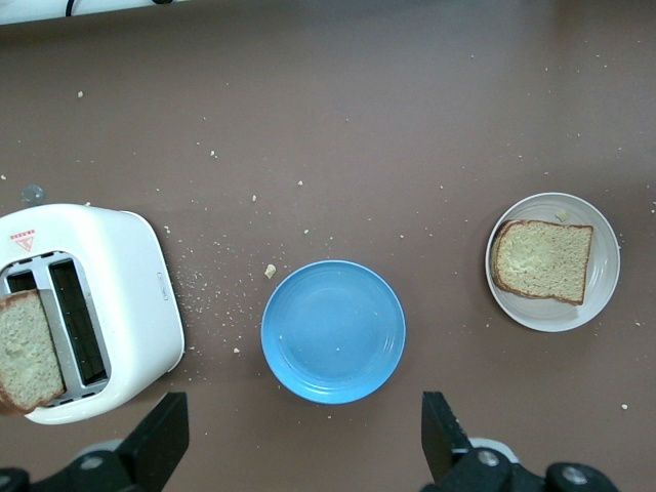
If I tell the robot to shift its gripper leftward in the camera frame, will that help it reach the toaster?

Yes

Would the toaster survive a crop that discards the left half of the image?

No

